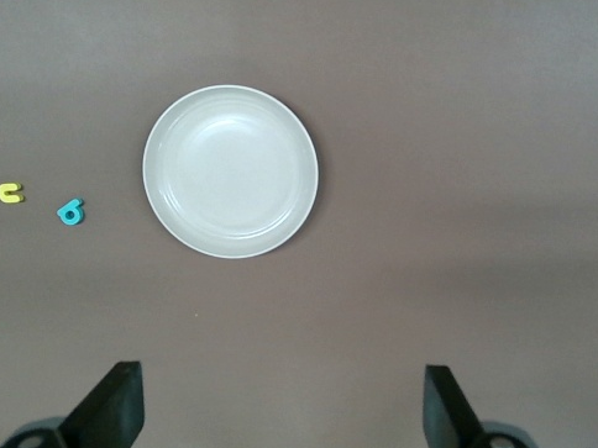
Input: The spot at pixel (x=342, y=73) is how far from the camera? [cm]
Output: about 53.0 cm
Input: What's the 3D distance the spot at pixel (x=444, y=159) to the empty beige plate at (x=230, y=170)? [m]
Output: about 0.250 m
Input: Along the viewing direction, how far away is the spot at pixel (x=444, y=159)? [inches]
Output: about 21.6 in
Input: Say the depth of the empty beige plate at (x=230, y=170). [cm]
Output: about 56.1 cm
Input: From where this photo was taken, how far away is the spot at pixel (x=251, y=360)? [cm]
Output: about 62.9 cm
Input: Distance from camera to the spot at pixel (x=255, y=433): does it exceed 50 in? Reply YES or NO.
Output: NO
